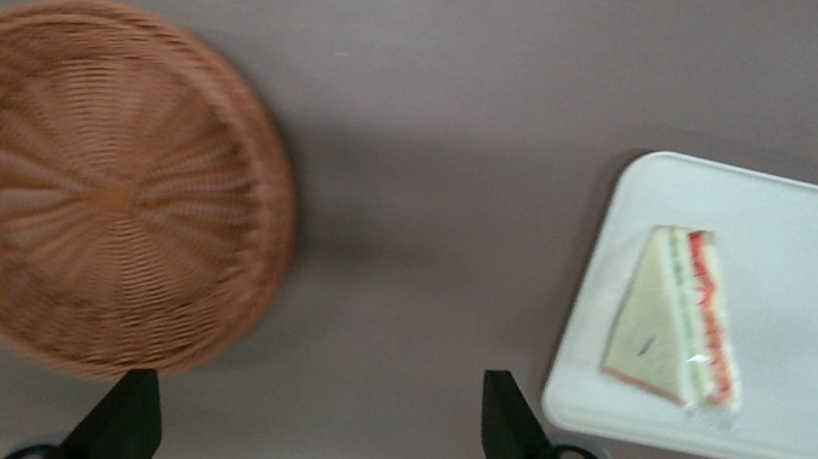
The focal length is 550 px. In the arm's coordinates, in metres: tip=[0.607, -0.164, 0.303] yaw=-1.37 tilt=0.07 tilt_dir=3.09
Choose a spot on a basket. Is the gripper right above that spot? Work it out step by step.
Basket: at (94, 188)
Going straight down, the gripper lands at: (356, 180)
Error right in the picture ≈ -0.212 m
Error up in the picture ≈ -0.003 m
Picture right, in the arm's axes = (cos(yaw), sin(yaw)) = (cos(-1.37), sin(-1.37)) = (0.199, -0.980)
Picture up, in the arm's axes = (-sin(yaw), cos(yaw)) = (0.980, 0.199)
Move = error right × picture right + error up × picture up = -0.212 × (0.199, -0.980) + (-0.003) × (0.980, 0.199) = (-0.045, 0.207) m
Target = tip + move = (0.607, -0.164) + (-0.045, 0.207) = (0.562, 0.043) m
Distance to move = √((-0.045)² + 0.207²) = 0.212 m
Lined up (within 0.02 m)? 0.212 ≥ 0.02, so no
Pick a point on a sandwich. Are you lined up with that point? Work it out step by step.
Sandwich: at (676, 319)
Going straight down, the gripper lands at: (356, 180)
Error right in the picture ≈ 0.244 m
Error up in the picture ≈ -0.098 m
Picture right, in the arm's axes = (cos(yaw), sin(yaw)) = (cos(-1.37), sin(-1.37)) = (0.199, -0.980)
Picture up, in the arm's axes = (-sin(yaw), cos(yaw)) = (0.980, 0.199)
Move = error right × picture right + error up × picture up = 0.244 × (0.199, -0.980) + (-0.098) × (0.980, 0.199) = (-0.047, -0.259) m
Target = tip + move = (0.607, -0.164) + (-0.047, -0.259) = (0.560, -0.423) m
Distance to move = √((-0.047)² + (-0.259)²) = 0.263 m
Lined up (within 0.02 m)? 0.263 ≥ 0.02, so no
